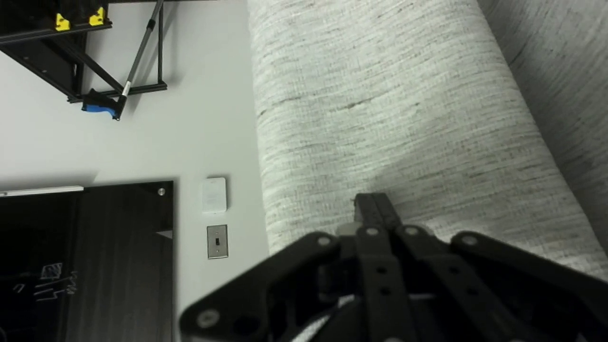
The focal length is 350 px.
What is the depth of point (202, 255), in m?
1.223
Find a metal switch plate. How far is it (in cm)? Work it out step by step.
Pixel: (216, 231)
Endpoints: (216, 225), (218, 258)
Apparent size = √((218 - 216)² + (258 - 225)²) = 33 px
Actual size ≈ 11.4 cm
Depth = focal length × actual size / apparent size = 350 × 11.4 / 33 = 120.9 cm
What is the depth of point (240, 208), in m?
1.283
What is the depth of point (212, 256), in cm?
122.6
